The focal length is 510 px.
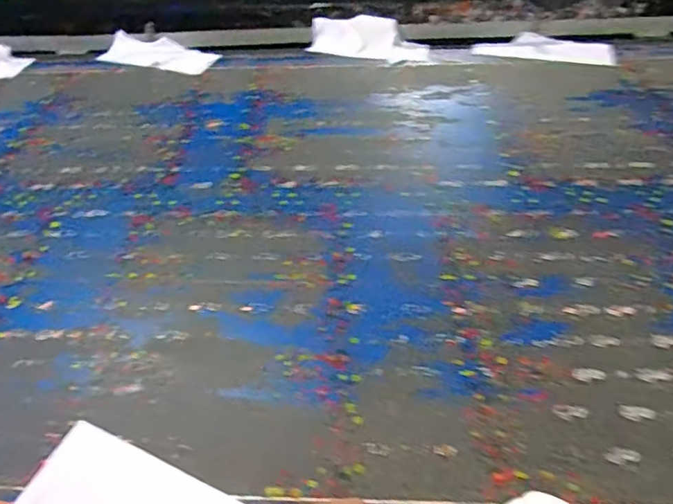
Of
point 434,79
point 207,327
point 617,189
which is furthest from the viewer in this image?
point 434,79

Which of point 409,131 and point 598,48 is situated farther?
point 598,48

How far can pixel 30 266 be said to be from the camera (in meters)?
0.773

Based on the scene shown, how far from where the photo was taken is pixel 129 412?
0.607 metres

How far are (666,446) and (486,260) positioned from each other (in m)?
0.315

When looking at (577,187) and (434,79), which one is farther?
(434,79)

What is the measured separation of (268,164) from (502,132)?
477 mm

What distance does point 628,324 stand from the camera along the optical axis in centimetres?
72.3

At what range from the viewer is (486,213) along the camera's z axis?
87.6 cm

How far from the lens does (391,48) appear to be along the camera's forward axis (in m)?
1.320

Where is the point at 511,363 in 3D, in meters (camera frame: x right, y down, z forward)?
(0.222, 0.143, 0.673)

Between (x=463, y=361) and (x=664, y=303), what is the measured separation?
31.1 centimetres

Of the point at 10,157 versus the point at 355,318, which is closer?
the point at 355,318

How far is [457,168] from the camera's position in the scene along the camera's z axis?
983 millimetres

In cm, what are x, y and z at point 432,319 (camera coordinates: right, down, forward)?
(13.2, 9.4, 72.3)

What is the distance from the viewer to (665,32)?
55.72 inches

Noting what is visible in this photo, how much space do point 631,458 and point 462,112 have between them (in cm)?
75.1

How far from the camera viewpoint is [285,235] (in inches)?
32.85

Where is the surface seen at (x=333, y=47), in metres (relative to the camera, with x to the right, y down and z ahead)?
(-0.011, -0.548, 1.361)

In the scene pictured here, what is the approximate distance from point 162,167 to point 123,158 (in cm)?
9.4

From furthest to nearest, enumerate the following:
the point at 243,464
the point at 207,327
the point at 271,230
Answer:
the point at 271,230, the point at 207,327, the point at 243,464

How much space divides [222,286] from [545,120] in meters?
0.755

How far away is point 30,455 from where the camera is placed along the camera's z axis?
1.809 ft
